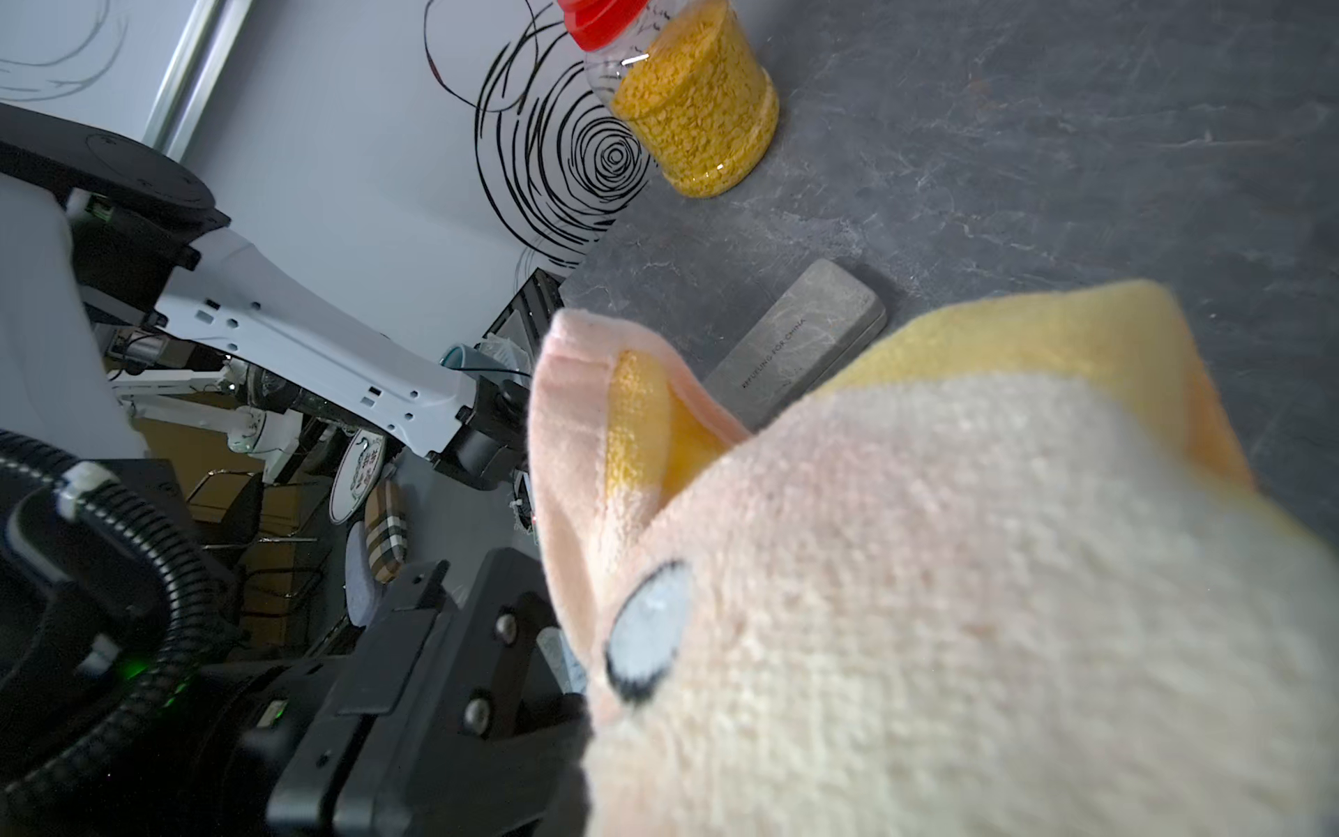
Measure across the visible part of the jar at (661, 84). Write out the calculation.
Real span ≈ 13.6 cm
Edges: (610, 112), (746, 40)
Span in pixels = √((746 - 610)² + (112 - 40)²) = 154 px
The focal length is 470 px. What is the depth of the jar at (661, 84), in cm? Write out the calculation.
Depth = focal length × real span / span in pixels = 470 × 13.6 / 154 = 41.5 cm
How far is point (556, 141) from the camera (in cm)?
59.6
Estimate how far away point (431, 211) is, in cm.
59.9
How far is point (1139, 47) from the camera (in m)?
0.305
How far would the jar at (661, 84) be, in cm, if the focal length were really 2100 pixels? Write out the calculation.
Depth = focal length × real span / span in pixels = 2100 × 13.6 / 154 = 185.5 cm
